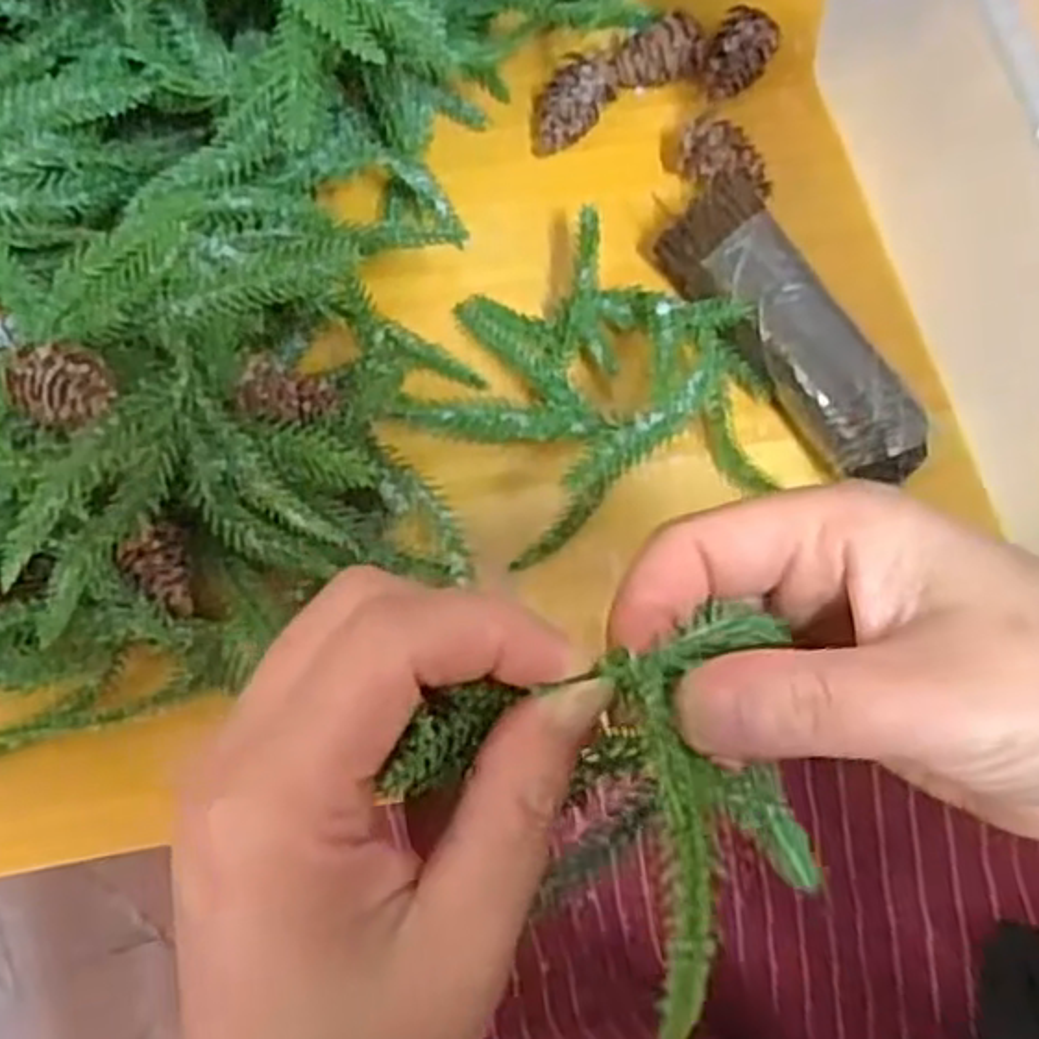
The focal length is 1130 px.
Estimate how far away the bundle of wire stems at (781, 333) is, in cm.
37.3
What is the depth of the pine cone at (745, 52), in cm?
39.9
